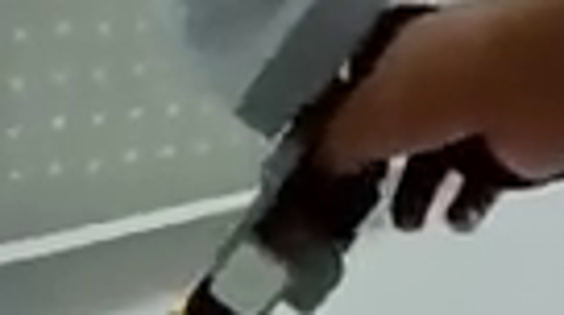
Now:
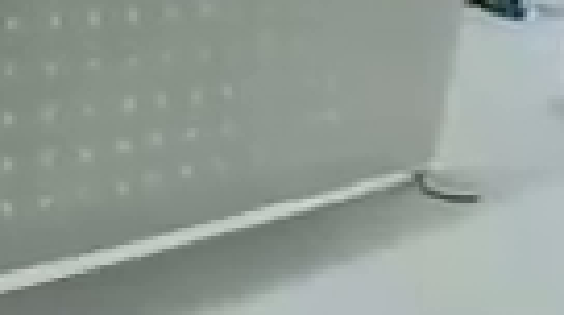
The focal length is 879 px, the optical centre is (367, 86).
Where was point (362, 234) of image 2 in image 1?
hidden
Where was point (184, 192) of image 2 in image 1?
[232, 158]
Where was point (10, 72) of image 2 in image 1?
[63, 29]
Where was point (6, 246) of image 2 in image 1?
[55, 206]
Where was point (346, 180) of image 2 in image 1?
hidden
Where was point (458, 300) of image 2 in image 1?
[505, 265]
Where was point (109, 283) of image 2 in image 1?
[158, 246]
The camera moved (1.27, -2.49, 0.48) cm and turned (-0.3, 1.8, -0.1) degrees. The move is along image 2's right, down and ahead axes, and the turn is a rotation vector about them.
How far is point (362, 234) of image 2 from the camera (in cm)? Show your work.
In image 1: hidden, so can't triangulate
Depth by eye: about 61.8 cm
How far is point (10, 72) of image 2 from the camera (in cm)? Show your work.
In image 1: (63, 29)
Lens distortion: too large to triangulate
Depth by eye: about 42.5 cm
